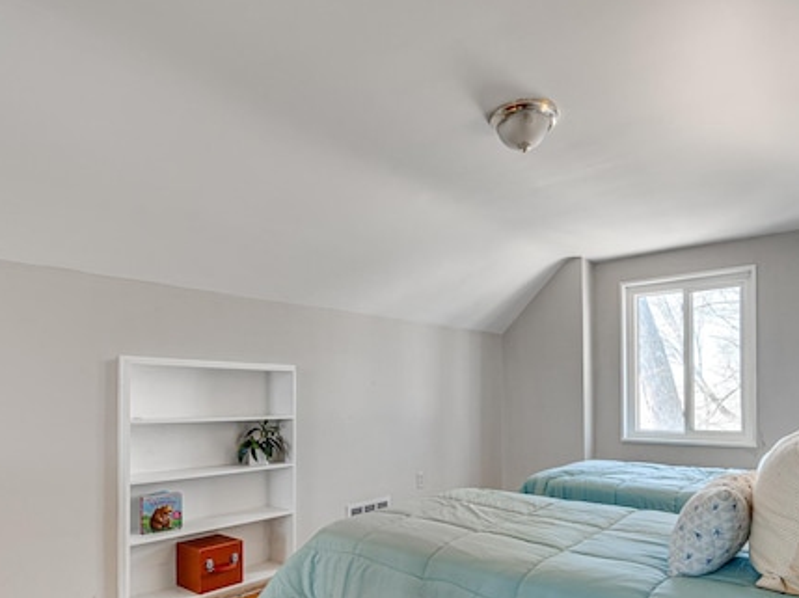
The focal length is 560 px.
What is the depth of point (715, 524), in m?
1.517
